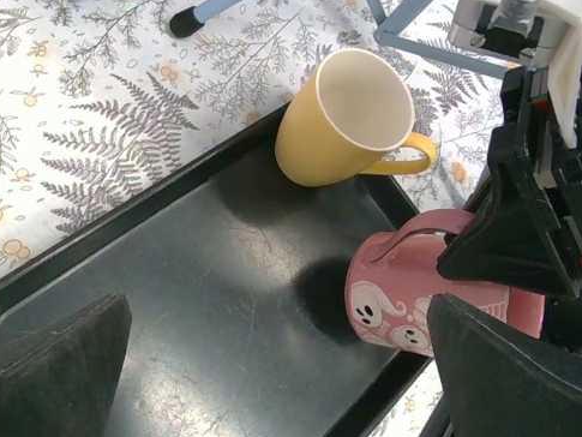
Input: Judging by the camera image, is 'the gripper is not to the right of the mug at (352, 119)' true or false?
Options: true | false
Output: true
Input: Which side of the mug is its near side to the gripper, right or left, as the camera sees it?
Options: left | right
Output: left
